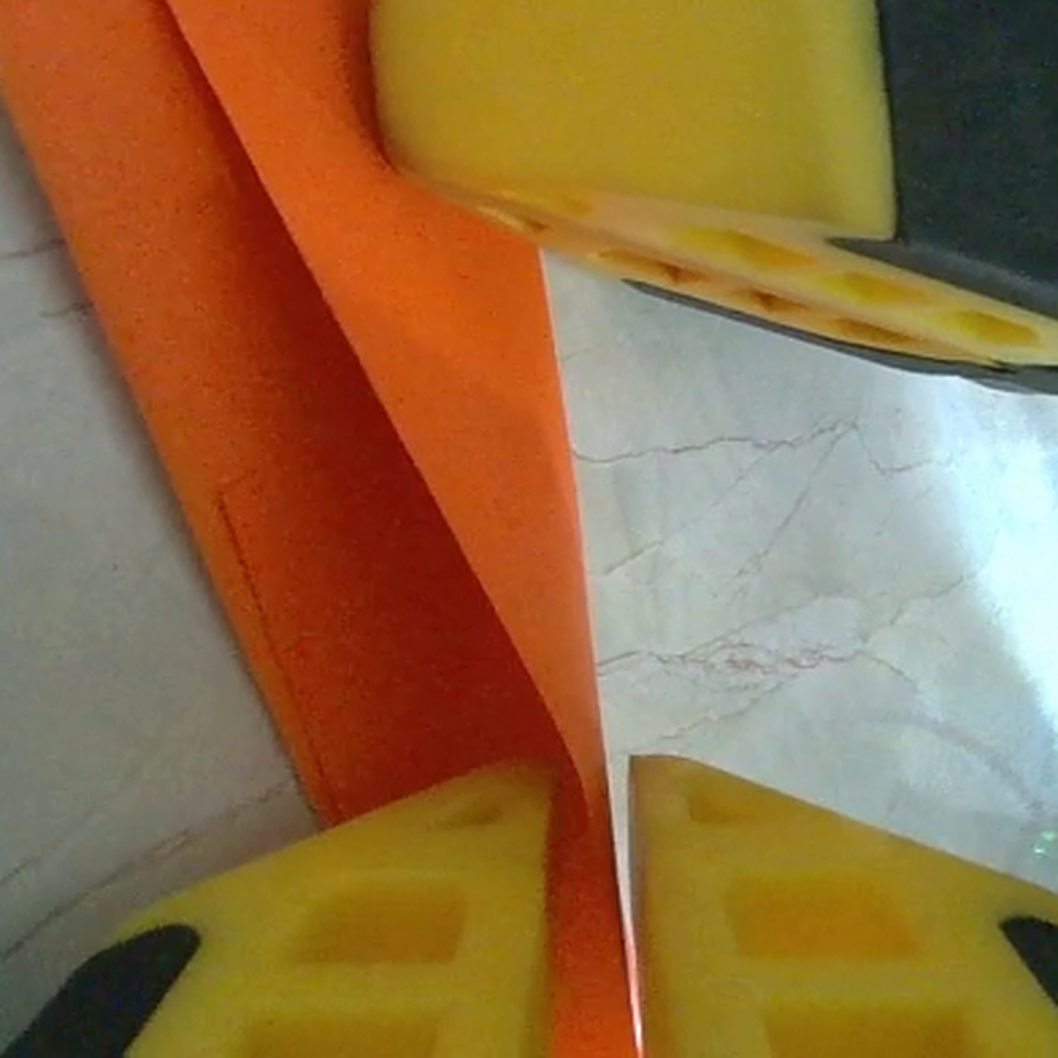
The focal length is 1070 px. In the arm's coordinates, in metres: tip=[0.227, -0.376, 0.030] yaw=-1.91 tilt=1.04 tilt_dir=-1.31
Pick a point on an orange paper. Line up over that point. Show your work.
Orange paper: at (331, 342)
Spot straight below the gripper: (591, 814)
Error right in the image ≈ -0.022 m
Error up in the image ≈ 0.040 m
Image right, in the arm's axes = (cos(yaw), sin(yaw)) = (cos(-1.91), sin(-1.91)) = (-0.333, -0.943)
Image up, in the arm's axes = (-sin(yaw), cos(yaw)) = (0.943, -0.333)
Move = error right × image right + error up × image up = -0.022 × (-0.333, -0.943) + 0.040 × (0.943, -0.333) = (0.045, 0.007) m
New position = tip + move = (0.227, -0.376) + (0.045, 0.007) = (0.272, -0.369) m
Length of the move = √(0.045² + 0.007²) = 0.046 m
Lined up to begin with (within 0.02 m)? 0.046 ≥ 0.02, so no
